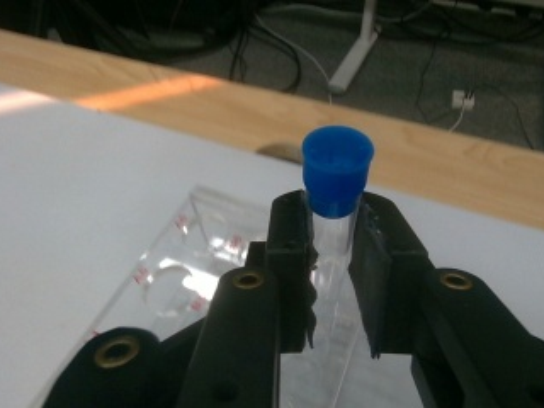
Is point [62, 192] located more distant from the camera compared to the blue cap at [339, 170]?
yes
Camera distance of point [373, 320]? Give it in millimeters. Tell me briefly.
Measured from the camera, point [373, 320] is 80 mm away.
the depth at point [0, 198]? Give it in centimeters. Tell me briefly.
Point [0, 198] has a depth from the camera of 25.4 cm.
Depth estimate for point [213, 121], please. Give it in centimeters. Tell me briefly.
The estimated depth of point [213, 121] from the camera is 32.4 cm.
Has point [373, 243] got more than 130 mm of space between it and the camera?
no
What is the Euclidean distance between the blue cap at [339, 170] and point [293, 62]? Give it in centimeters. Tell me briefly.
The real-world distance between the blue cap at [339, 170] and point [293, 62] is approximately 153.4 cm.
